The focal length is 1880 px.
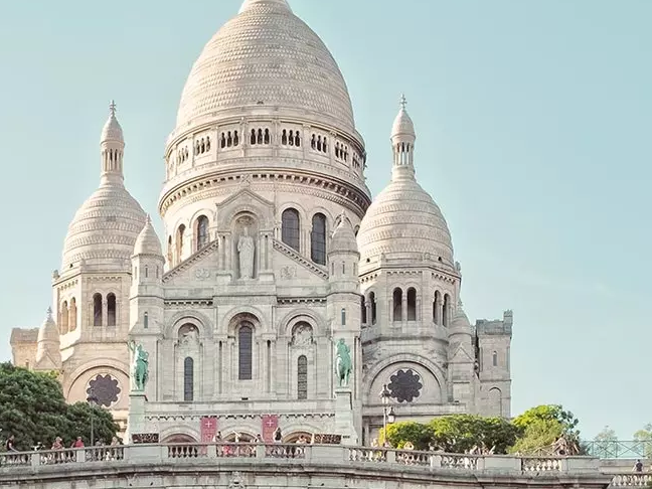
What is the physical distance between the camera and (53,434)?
3065 inches

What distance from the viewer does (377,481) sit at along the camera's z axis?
5062 cm

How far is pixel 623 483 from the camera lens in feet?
186

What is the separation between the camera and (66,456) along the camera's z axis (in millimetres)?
51436

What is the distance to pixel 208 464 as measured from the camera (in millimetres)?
49931

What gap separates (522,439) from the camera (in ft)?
258

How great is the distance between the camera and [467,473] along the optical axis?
2025 inches
